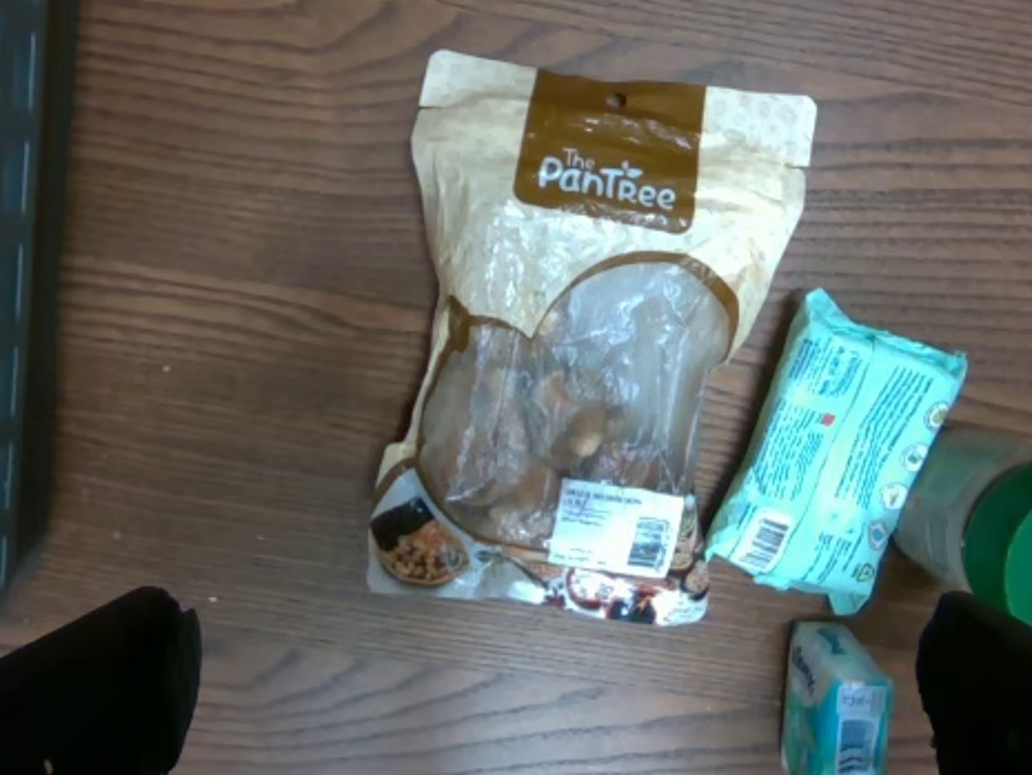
Is the white barcode label located at (x=618, y=522) more than 3 cm wide, edge to edge?
[A] No
[B] Yes
[B]

Judging from the image, how far is the white barcode label located at (x=618, y=522) from the snack pouch located at (x=613, y=189)?
[A] 12.9 cm
[B] 6.5 cm
[C] 25.8 cm
[A]

Estimate the distance from the camera to the white barcode label located at (x=618, y=522).
[A] 28.5 cm
[B] 17.5 cm
[A]

